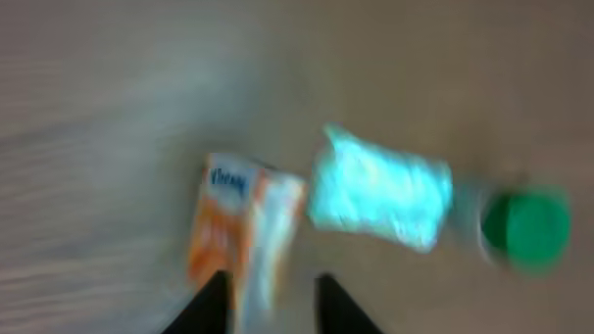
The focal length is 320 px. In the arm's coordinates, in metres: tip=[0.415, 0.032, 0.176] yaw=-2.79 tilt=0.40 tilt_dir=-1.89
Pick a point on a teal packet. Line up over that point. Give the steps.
Teal packet: at (381, 193)
Spot straight below the gripper: (223, 187)
Error right in the image ≈ 0.133 m
Error up in the image ≈ -0.005 m
Image right, in the arm's axes = (cos(yaw), sin(yaw)) = (cos(-2.79), sin(-2.79)) = (-0.939, -0.344)
Image up, in the arm's axes = (-sin(yaw), cos(yaw)) = (0.344, -0.939)
Move = error right · image right + error up · image up = 0.133 · (-0.939, -0.344) + (-0.005) · (0.344, -0.939) = (-0.127, -0.041) m
Target = tip + move = (0.415, 0.032) + (-0.127, -0.041) = (0.288, -0.009) m
Distance to move = √((-0.127)² + (-0.041)²) = 0.133 m
Lined up to begin with (within 0.02 m)? 0.133 ≥ 0.02, so no
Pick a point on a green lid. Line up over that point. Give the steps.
Green lid: at (527, 219)
Spot straight below the gripper: (223, 187)
Error right in the image ≈ 0.218 m
Error up in the image ≈ -0.017 m
Image right, in the arm's axes = (cos(yaw), sin(yaw)) = (cos(-2.79), sin(-2.79)) = (-0.939, -0.344)
Image up, in the arm's axes = (-sin(yaw), cos(yaw)) = (0.344, -0.939)
Move = error right · image right + error up · image up = 0.218 · (-0.939, -0.344) + (-0.017) · (0.344, -0.939) = (-0.211, -0.059) m
Target = tip + move = (0.415, 0.032) + (-0.211, -0.059) = (0.204, -0.027) m
Distance to move = √((-0.211)² + (-0.059)²) = 0.219 m
Lined up to begin with (within 0.02 m)? 0.219 ≥ 0.02, so no
